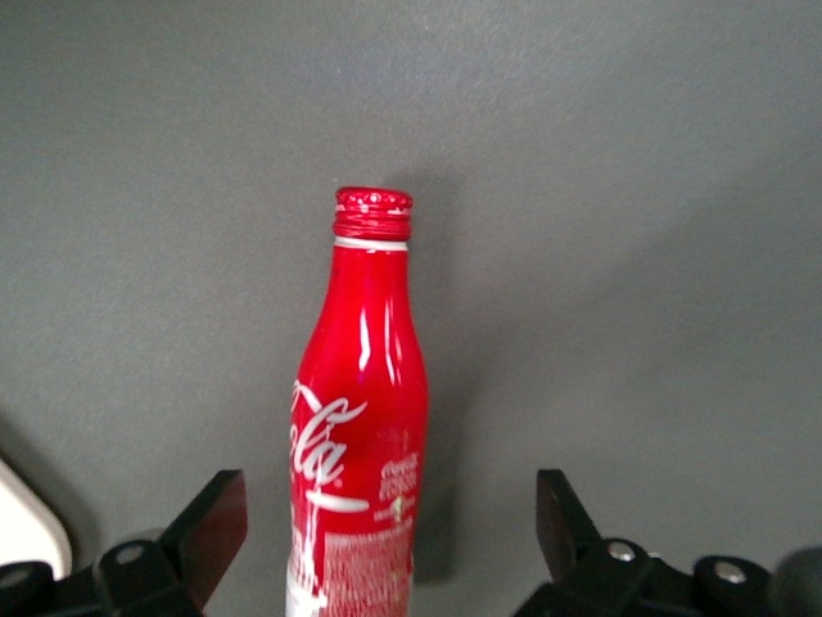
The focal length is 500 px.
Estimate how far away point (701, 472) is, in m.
0.220
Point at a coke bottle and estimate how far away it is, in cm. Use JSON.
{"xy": [361, 386], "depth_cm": 16.2}
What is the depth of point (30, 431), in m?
0.219
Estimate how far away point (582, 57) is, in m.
0.193
